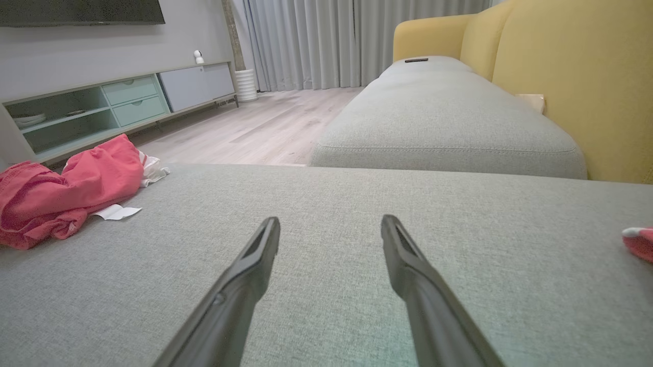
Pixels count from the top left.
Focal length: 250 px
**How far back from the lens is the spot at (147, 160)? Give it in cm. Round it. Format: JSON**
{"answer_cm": 38}

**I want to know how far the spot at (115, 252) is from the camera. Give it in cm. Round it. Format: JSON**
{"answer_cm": 22}

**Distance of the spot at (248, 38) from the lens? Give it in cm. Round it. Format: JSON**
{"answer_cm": 347}

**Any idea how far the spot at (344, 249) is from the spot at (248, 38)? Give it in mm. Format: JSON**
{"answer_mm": 4186}

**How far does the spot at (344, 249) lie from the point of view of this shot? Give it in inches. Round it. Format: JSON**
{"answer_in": 8}

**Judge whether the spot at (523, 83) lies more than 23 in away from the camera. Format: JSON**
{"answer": true}

